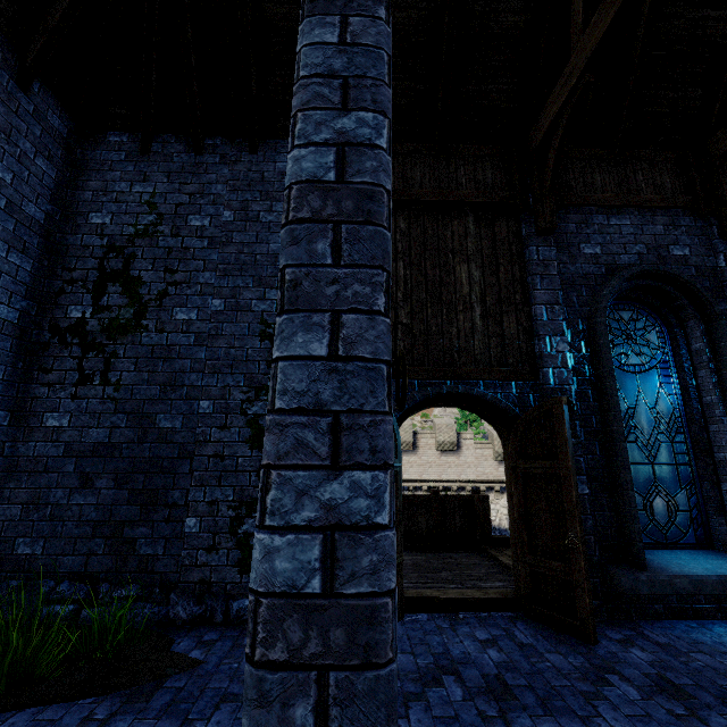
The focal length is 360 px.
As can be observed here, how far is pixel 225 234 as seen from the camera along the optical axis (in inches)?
222

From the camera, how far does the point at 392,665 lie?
117cm

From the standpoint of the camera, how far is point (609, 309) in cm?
593

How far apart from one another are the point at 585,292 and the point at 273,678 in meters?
6.11

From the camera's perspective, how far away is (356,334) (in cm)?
141

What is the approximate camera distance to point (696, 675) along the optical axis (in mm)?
3352

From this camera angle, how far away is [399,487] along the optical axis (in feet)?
15.7

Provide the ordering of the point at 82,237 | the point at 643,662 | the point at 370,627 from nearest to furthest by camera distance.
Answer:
the point at 370,627, the point at 643,662, the point at 82,237

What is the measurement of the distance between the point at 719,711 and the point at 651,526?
261cm

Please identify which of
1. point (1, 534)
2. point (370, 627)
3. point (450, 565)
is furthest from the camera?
point (450, 565)

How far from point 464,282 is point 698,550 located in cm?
497

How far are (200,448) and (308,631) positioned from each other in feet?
13.8

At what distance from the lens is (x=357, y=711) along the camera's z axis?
43.2 inches

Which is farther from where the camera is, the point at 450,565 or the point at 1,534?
the point at 450,565

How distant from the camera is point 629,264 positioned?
18.7 feet

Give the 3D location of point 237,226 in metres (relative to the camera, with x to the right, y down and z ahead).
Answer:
(-1.96, -2.14, 5.68)

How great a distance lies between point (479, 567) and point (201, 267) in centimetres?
694

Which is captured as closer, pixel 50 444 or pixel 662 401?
pixel 50 444

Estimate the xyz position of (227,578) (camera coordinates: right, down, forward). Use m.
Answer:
(-1.67, 2.65, 4.47)

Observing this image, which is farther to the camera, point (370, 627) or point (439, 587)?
point (439, 587)

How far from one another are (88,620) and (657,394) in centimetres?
814

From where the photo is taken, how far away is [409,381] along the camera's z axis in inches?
206

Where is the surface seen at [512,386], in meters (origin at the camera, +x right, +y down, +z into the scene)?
(2.16, 0.34, 5.26)
